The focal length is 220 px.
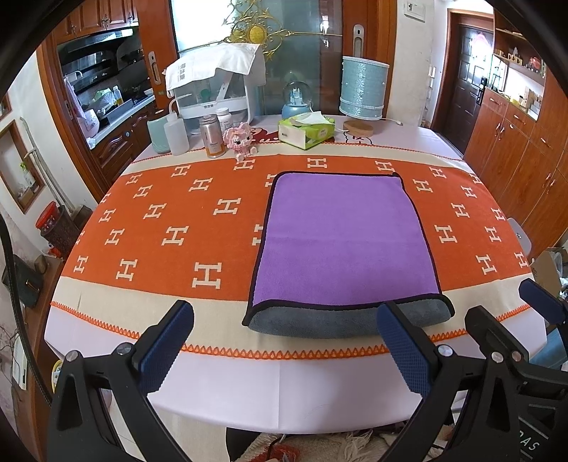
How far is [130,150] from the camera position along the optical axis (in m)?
1.31

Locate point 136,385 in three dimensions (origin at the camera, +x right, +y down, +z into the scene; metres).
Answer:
(-0.049, 0.048, 0.049)

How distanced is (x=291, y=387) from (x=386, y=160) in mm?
549

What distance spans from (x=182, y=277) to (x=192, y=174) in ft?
0.96

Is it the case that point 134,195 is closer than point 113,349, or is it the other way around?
point 113,349

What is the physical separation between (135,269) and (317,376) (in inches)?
13.59

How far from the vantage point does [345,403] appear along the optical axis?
201 mm

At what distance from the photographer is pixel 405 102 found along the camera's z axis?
2.066ft

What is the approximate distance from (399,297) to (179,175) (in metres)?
0.55

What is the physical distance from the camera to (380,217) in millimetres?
370

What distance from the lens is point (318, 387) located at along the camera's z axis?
0.714ft

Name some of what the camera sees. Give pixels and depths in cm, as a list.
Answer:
- towel (341, 234): 35.2 cm
- tabletop (106, 319): 26.6 cm

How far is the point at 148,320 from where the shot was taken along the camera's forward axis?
27.3 centimetres

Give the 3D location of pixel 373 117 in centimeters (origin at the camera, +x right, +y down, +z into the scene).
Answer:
(26.5, -35.9, 52.1)

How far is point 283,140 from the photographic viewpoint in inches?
22.07

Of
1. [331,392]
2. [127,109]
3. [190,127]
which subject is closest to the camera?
[331,392]

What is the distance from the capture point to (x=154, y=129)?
0.52 metres

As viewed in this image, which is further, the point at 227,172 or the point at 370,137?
the point at 370,137
